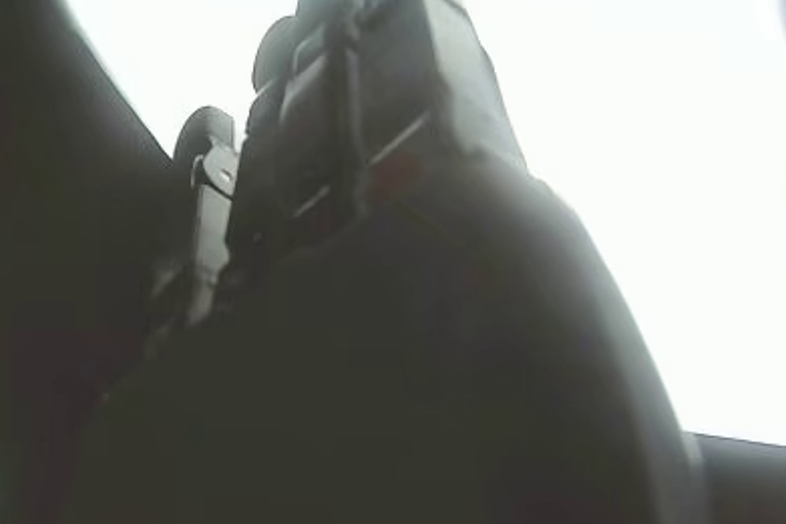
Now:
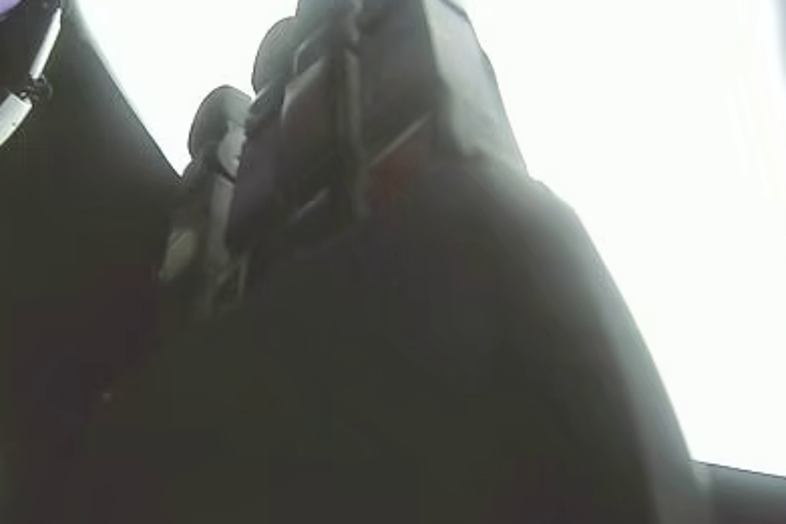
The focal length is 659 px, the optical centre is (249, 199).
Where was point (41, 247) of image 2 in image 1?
[39, 242]
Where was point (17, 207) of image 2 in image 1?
[13, 202]
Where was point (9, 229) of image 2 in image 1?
[6, 225]
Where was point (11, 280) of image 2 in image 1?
[11, 275]
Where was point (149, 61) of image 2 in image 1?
[137, 48]
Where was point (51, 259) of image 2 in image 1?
[50, 253]
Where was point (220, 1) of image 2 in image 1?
out of view
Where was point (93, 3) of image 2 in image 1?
out of view
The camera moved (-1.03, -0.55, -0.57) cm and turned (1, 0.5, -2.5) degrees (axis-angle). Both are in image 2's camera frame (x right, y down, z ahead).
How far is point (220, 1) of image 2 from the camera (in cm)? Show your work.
Match in image 1: out of view, so can't triangulate
Depth by eye ≈ 59.8 cm
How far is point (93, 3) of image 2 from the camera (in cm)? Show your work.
Match in image 1: out of view, so can't triangulate
Depth by eye ≈ 66.5 cm
